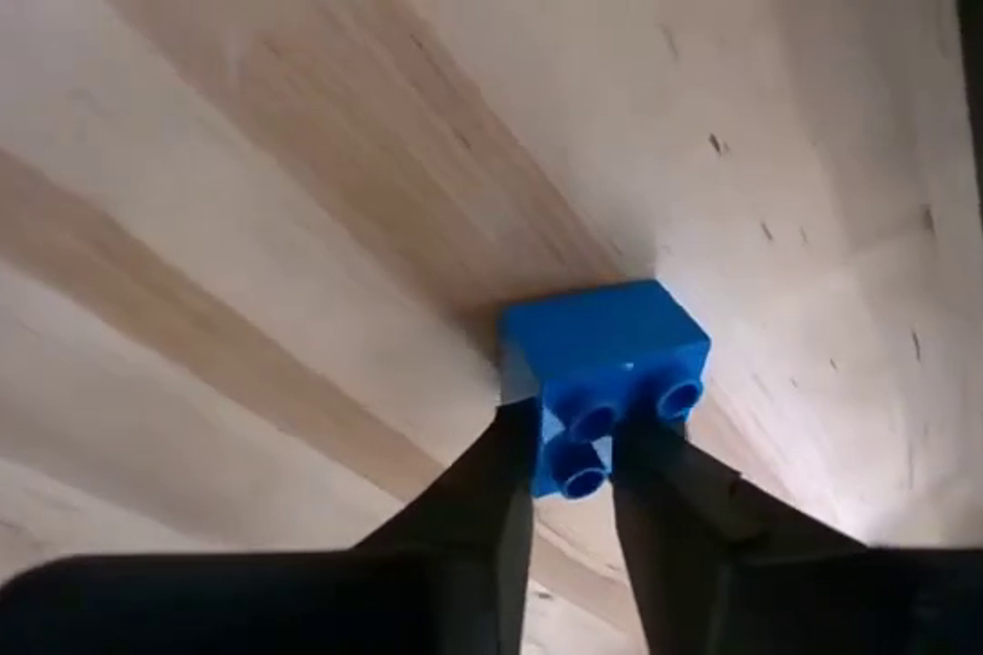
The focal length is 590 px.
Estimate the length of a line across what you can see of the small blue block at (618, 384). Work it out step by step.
Physical size ≈ 3.0 cm
Endpoints: (538, 403), (705, 365)
Size in pixels = sqrt((705 - 538)^2 + (403 - 365)^2) = 171 px
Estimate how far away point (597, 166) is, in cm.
9.6
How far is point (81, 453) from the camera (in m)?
0.119
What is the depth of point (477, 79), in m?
0.084
